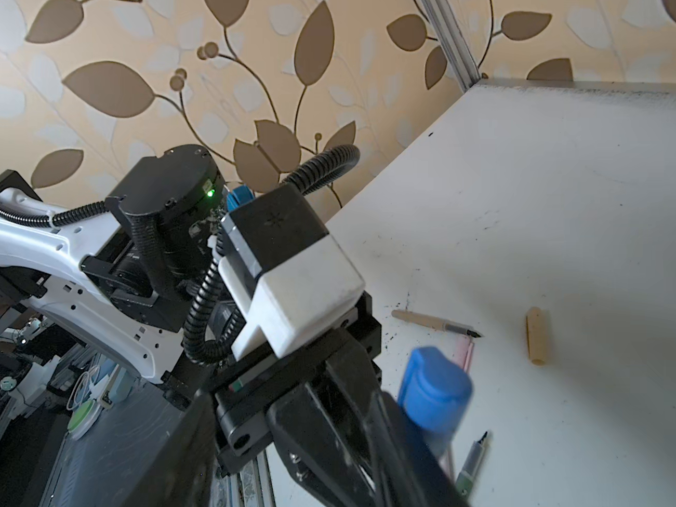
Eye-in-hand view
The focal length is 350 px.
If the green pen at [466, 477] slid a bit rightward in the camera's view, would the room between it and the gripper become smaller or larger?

larger

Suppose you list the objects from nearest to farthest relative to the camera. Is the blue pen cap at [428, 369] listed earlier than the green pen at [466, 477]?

yes

